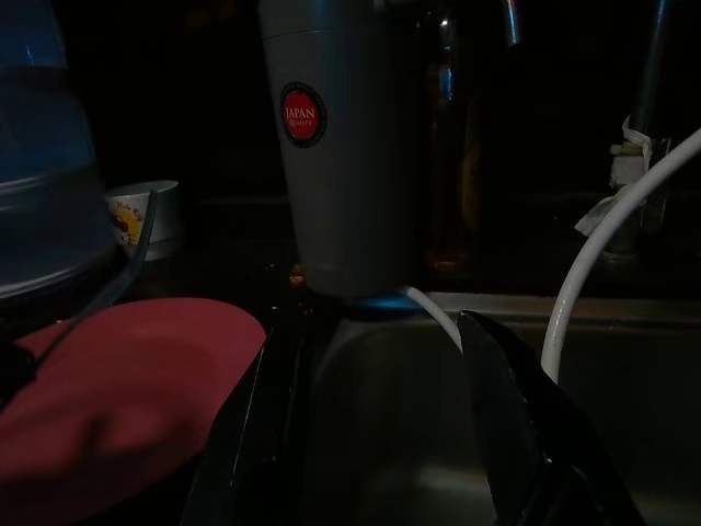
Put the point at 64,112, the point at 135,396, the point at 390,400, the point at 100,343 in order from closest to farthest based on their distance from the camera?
1. the point at 135,396
2. the point at 100,343
3. the point at 390,400
4. the point at 64,112

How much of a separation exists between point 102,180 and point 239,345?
0.332 m

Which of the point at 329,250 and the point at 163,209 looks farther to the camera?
the point at 163,209

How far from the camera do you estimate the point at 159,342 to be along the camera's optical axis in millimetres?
332

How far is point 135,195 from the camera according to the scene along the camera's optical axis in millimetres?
482

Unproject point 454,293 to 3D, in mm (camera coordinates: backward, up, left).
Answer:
(-403, -34, -94)

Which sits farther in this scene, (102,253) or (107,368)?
(102,253)

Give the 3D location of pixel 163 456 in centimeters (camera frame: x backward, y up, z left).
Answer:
(-21.9, -10.1, 9.5)

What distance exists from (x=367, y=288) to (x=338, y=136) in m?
0.133

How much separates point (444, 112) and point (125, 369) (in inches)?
12.53

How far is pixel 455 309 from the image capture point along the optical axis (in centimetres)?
39.8

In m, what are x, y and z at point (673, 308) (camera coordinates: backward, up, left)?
(-0.363, -0.044, -0.269)

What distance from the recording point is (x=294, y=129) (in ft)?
1.110

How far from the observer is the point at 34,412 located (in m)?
0.270

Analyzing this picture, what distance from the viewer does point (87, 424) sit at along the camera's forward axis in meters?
0.255

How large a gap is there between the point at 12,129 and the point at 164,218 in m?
0.161

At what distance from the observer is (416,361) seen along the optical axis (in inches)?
15.50

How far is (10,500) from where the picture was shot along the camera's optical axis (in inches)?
8.08

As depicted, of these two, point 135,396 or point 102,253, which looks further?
point 102,253

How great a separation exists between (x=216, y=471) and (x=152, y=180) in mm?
565

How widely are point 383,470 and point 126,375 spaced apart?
0.829ft

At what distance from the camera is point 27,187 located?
42.2 centimetres

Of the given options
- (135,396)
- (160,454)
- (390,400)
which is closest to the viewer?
(160,454)
